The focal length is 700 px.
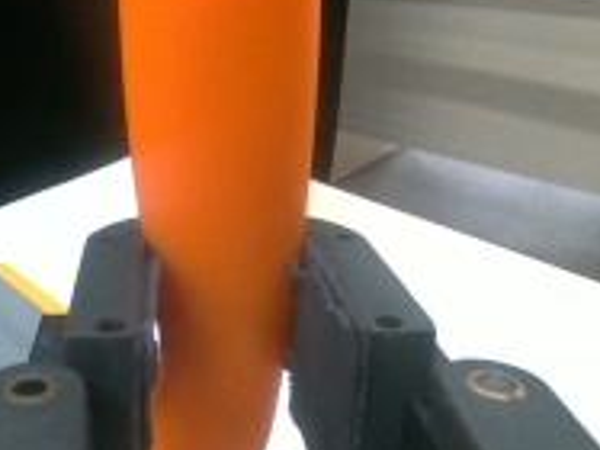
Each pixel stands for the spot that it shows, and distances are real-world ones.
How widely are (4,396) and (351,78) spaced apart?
177.6 centimetres

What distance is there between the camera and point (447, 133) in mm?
1683

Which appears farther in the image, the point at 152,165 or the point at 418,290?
the point at 418,290

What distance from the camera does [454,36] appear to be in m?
1.585

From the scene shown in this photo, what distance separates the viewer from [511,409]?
7.0cm

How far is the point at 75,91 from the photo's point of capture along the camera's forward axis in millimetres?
793

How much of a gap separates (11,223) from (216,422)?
466 millimetres

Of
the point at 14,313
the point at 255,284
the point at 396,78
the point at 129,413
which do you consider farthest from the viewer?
the point at 396,78

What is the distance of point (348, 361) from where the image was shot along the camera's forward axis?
79mm

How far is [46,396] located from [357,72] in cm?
175.7

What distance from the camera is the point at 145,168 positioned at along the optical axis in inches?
3.54

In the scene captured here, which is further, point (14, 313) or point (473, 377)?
point (14, 313)

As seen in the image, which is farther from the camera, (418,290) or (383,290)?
(418,290)

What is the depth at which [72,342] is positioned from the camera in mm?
71

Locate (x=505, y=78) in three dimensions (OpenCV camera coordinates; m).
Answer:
(0.409, -0.300, 1.551)

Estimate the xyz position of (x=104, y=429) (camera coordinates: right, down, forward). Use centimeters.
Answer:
(-2.1, 2.2, 7.3)

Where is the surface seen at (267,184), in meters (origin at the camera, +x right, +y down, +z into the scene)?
(-0.004, -0.005, 0.089)

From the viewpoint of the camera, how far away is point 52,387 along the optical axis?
0.066m

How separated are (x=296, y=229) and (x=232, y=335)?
0.017 metres

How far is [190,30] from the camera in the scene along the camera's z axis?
0.080 metres

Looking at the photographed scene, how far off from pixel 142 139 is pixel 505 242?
1.839 m

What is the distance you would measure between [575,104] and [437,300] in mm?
1172

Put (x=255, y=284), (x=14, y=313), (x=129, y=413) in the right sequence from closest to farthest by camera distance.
(x=129, y=413) → (x=255, y=284) → (x=14, y=313)
